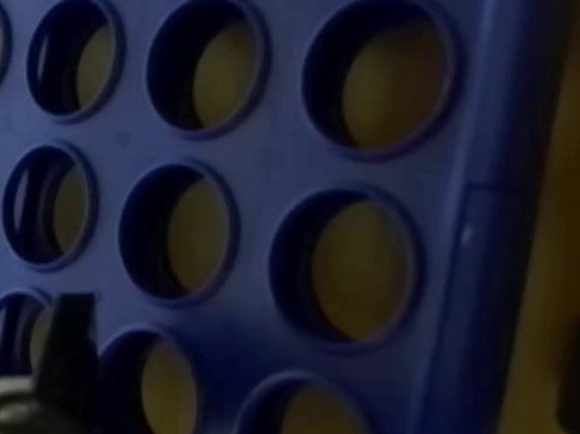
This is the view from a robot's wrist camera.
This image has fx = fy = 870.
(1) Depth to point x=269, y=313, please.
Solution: 141 millimeters
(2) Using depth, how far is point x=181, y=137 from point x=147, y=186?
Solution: 12 millimeters
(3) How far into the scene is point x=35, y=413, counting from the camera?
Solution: 111 millimeters
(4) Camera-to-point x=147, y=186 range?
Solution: 157 millimeters
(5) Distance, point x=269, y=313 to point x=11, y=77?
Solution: 76 millimeters
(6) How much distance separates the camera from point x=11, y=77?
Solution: 173 millimeters
